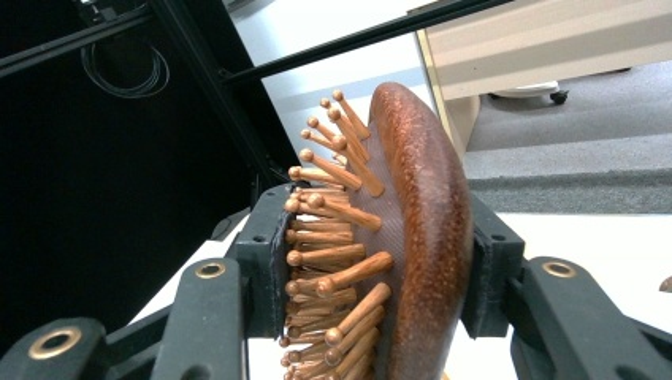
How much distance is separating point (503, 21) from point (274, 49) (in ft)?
2.826

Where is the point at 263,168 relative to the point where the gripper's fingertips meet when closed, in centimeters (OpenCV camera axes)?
(-31.0, -9.5, 134.4)

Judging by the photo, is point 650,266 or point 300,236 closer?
point 300,236

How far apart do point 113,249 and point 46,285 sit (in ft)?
0.676

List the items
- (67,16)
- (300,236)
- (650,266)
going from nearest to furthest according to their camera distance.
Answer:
(300,236)
(650,266)
(67,16)

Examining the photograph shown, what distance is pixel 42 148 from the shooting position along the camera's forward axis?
1041 millimetres

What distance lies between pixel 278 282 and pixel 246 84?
1324 mm

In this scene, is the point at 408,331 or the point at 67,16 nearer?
the point at 408,331

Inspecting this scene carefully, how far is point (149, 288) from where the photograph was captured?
52.10 inches

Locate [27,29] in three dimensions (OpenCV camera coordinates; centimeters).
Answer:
(-89.6, -46.8, 100.0)

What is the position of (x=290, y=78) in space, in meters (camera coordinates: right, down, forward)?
(-0.195, -0.490, 1.515)

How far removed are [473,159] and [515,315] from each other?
1.524m

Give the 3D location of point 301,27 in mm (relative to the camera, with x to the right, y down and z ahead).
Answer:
(-128, -624, 1322)

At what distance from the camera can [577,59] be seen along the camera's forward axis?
3.439 feet

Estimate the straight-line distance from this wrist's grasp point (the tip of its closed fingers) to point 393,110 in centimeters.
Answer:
3.7

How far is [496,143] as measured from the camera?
4.938ft

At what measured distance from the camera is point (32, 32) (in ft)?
3.310

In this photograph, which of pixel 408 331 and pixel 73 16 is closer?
pixel 408 331

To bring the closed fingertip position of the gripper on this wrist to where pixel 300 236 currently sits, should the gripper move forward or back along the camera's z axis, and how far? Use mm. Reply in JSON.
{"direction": "back", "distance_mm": 21}

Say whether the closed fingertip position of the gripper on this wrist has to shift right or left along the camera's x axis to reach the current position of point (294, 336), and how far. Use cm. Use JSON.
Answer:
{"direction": "left", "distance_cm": 1.9}

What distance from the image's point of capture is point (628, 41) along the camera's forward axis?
97.1 cm

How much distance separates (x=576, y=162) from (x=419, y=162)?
144.1 centimetres

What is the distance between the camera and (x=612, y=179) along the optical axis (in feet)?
3.647

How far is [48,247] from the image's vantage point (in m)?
1.058

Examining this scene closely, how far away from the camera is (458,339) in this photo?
260 millimetres

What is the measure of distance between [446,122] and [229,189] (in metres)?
0.983

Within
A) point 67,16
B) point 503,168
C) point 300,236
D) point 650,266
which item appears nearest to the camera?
point 300,236
